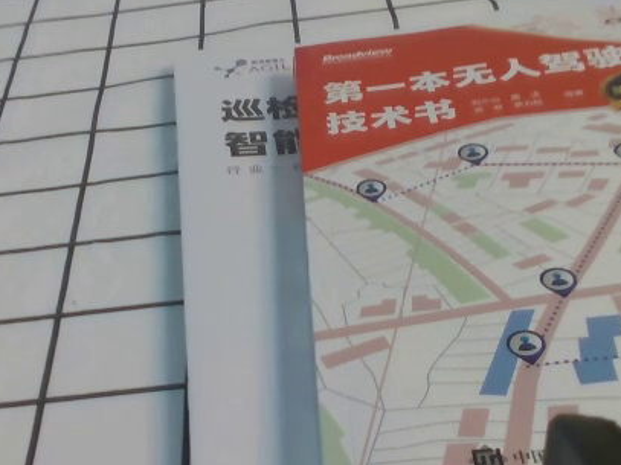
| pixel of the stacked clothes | Not found. |
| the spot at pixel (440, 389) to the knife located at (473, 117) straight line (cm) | Not in view. |
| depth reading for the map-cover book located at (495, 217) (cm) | 33.1 |
